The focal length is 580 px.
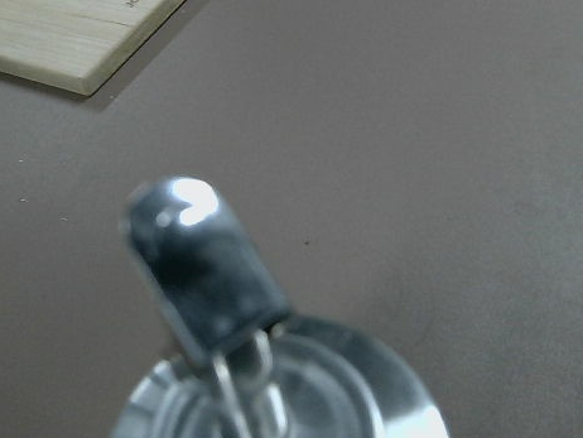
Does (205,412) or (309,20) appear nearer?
(205,412)

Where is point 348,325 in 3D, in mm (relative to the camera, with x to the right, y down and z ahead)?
(27, 50, 277)

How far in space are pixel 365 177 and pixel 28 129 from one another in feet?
0.790

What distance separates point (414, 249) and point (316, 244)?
0.164ft

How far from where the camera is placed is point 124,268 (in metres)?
0.316

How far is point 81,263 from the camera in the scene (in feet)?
1.056

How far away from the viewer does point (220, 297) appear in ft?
0.696

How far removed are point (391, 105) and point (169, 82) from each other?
0.158 metres

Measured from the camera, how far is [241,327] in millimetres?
207

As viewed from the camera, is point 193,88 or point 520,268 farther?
point 193,88

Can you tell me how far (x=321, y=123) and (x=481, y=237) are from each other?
0.122 m

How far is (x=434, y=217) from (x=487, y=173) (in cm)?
4.2

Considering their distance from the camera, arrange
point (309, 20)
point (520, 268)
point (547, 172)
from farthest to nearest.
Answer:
point (309, 20), point (547, 172), point (520, 268)

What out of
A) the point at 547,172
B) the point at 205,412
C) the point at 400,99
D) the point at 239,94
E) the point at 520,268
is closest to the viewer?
the point at 205,412

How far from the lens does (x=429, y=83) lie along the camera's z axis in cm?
37.0

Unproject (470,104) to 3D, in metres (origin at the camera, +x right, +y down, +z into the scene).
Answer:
(0.107, -0.069, 0.354)

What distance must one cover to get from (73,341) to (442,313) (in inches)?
7.13

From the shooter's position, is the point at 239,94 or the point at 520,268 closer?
the point at 520,268

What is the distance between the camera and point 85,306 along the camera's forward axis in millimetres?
304

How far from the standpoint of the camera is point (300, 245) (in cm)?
30.8

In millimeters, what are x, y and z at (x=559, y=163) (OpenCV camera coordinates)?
(142, -30, 317)

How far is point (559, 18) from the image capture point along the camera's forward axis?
389 mm

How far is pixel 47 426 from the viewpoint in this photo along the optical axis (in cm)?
26.7
